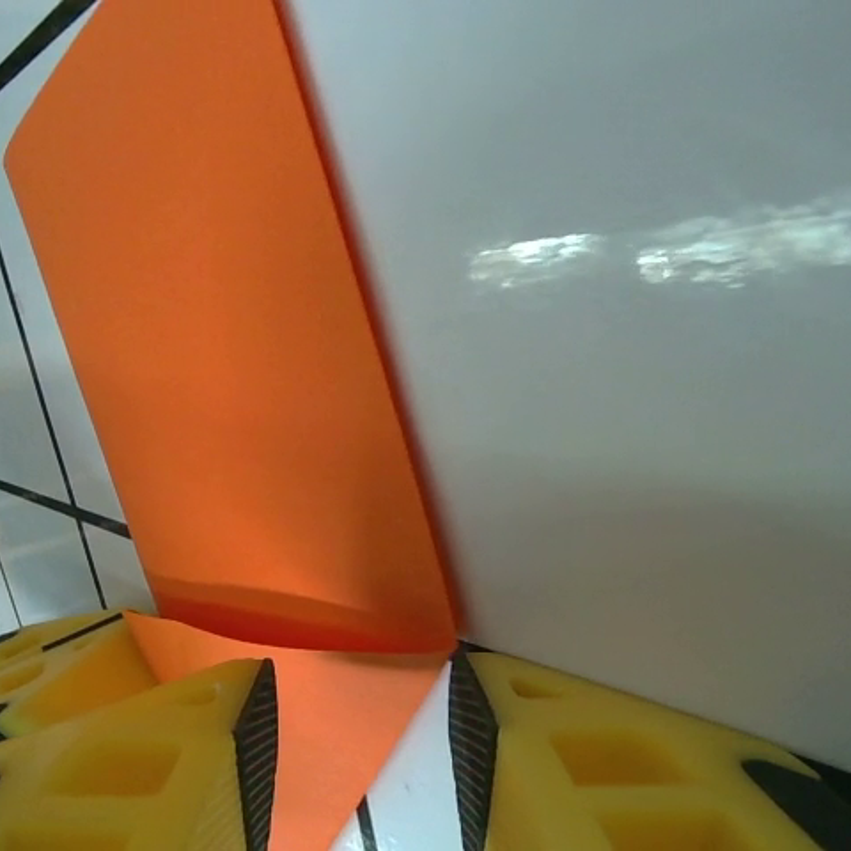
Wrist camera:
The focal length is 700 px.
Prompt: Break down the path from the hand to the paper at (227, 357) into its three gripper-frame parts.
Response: 21 millimeters to the left, 34 millimeters up, 36 millimeters forward.

